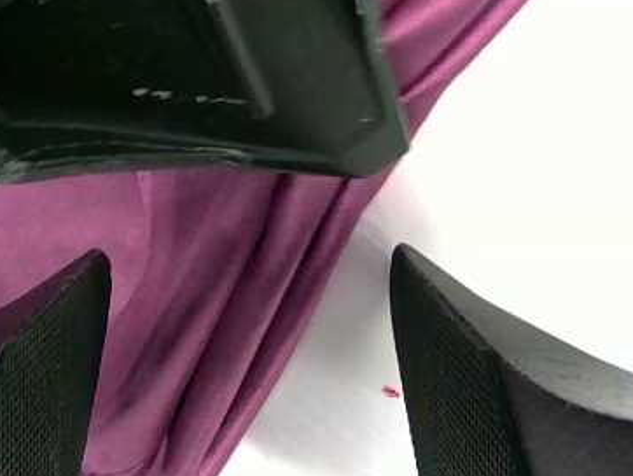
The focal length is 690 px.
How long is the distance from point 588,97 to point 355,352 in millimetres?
75

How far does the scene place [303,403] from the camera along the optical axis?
16.7cm

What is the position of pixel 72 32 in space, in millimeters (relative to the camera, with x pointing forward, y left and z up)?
(80, 30, 25)

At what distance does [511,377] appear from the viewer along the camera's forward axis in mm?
87

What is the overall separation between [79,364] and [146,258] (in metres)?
0.05

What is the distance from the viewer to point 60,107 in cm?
8.8

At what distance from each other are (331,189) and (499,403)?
77 millimetres

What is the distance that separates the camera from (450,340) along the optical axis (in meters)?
0.11

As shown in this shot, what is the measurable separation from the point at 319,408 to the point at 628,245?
0.252 feet

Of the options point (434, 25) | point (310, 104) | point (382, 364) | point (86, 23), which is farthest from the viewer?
point (382, 364)

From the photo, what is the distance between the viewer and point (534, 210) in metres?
0.15

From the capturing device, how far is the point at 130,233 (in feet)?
0.57

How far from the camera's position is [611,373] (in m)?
0.09

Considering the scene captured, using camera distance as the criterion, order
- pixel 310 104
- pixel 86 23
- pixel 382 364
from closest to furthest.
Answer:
pixel 86 23 → pixel 310 104 → pixel 382 364

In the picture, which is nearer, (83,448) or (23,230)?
(83,448)

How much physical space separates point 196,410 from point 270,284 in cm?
3.6

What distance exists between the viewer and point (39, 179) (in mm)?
89

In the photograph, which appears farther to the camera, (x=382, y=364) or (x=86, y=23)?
(x=382, y=364)

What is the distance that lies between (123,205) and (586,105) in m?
0.11

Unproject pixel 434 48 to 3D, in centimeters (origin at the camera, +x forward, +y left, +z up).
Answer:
(14.4, -2.5, 4.0)

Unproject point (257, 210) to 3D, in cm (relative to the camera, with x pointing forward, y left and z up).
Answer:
(16.0, 1.4, 0.6)

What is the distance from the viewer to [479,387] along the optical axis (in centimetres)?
9.4

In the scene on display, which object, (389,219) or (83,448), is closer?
(83,448)
